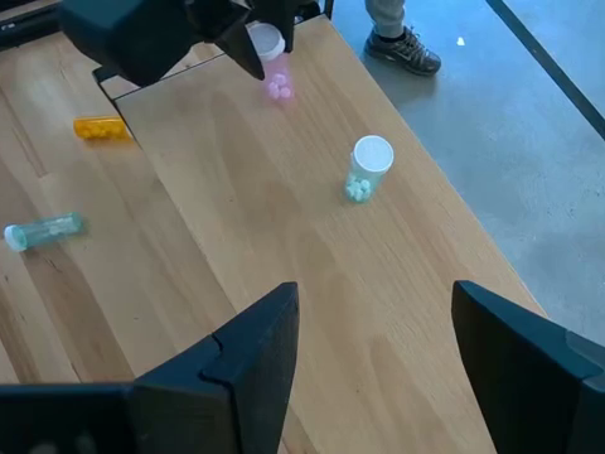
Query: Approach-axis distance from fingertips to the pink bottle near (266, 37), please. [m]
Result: 0.243 m.
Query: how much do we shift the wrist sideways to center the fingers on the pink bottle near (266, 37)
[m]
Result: 0.070 m left.
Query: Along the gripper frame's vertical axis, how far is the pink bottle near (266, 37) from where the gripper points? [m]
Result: 0.082 m up.
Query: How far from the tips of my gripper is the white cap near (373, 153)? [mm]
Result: 170 mm.
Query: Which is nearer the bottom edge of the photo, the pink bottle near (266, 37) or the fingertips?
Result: The fingertips.
